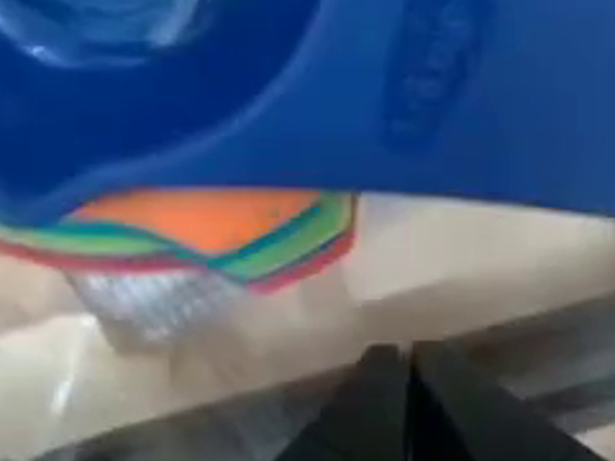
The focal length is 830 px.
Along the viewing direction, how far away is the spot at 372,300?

about 18.4 centimeters

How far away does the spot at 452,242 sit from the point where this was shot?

about 18.0 centimeters

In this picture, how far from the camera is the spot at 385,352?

about 10.2 centimeters

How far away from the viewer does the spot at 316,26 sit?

about 8.0 centimeters

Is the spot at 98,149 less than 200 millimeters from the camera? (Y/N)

Y

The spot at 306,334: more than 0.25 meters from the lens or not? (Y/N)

N

